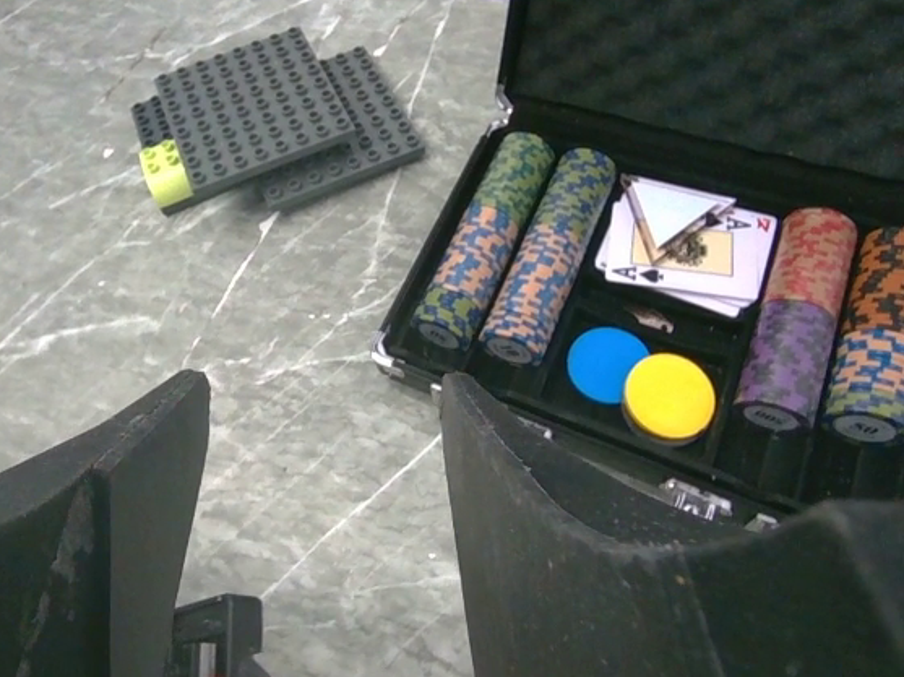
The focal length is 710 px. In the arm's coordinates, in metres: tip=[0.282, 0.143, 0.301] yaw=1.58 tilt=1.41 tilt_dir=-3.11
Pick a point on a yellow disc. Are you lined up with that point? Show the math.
Yellow disc: pixel (669, 396)
Spot straight below the gripper: (435, 593)
Gap right in the image ≈ 0.144 m
Gap up in the image ≈ 0.099 m
Image right, in the arm's axes = (cos(yaw), sin(yaw)) = (cos(1.58), sin(1.58)) = (-0.009, 1.000)
Image up, in the arm's axes = (-sin(yaw), cos(yaw)) = (-1.000, -0.009)
Move = gap right · image right + gap up · image up = 0.144 · (-0.009, 1.000) + 0.099 · (-1.000, -0.009) = (-0.100, 0.143) m
Goal = tip + move = (0.282, 0.143) + (-0.100, 0.143) = (0.182, 0.286) m
Length of the move = √((-0.100)² + 0.143²) = 0.174 m
Lined up (within 0.02 m)? 0.174 ≥ 0.02, so no
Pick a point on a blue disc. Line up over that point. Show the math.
Blue disc: pixel (607, 364)
Spot straight below the gripper: (435, 593)
Gap right in the image ≈ 0.115 m
Gap up in the image ≈ 0.126 m
Image right, in the arm's axes = (cos(yaw), sin(yaw)) = (cos(1.58), sin(1.58)) = (-0.009, 1.000)
Image up, in the arm's axes = (-sin(yaw), cos(yaw)) = (-1.000, -0.009)
Move = gap right · image right + gap up · image up = 0.115 · (-0.009, 1.000) + 0.126 · (-1.000, -0.009) = (-0.127, 0.114) m
Goal = tip + move = (0.282, 0.143) + (-0.127, 0.114) = (0.155, 0.257) m
Length of the move = √((-0.127)² + 0.114²) = 0.171 m
Already lined up (within 0.02 m)? 0.171 ≥ 0.02, so no
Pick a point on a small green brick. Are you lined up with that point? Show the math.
Small green brick: pixel (167, 171)
Spot straight below the gripper: (435, 593)
Gap right in the image ≈ -0.185 m
Gap up in the image ≈ 0.307 m
Image right, in the arm's axes = (cos(yaw), sin(yaw)) = (cos(1.58), sin(1.58)) = (-0.009, 1.000)
Image up, in the arm's axes = (-sin(yaw), cos(yaw)) = (-1.000, -0.009)
Move = gap right · image right + gap up · image up = -0.185 · (-0.009, 1.000) + 0.307 · (-1.000, -0.009) = (-0.305, -0.188) m
Goal = tip + move = (0.282, 0.143) + (-0.305, -0.188) = (-0.023, -0.045) m
Length of the move = √((-0.305)² + (-0.188)²) = 0.358 m
Lined up (within 0.02 m)? 0.358 ≥ 0.02, so no
